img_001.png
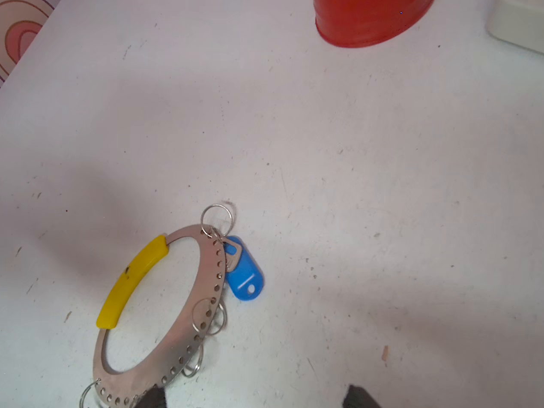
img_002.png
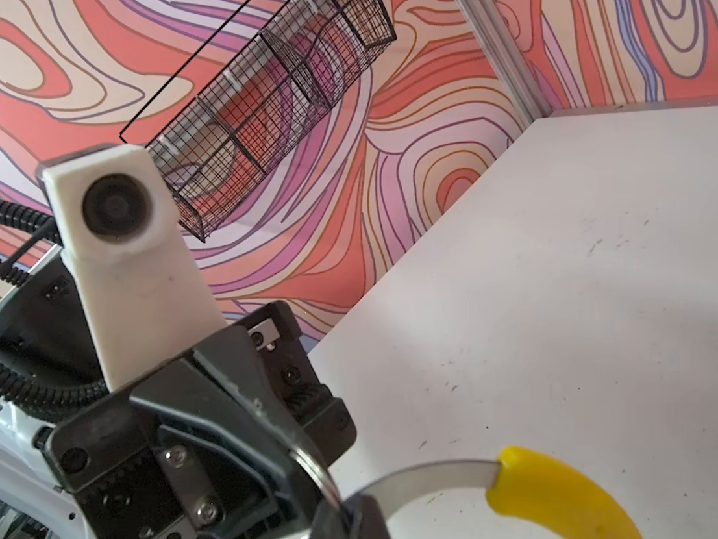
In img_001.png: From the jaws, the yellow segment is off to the left as seen in the photo.
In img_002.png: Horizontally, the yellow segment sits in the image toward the right.
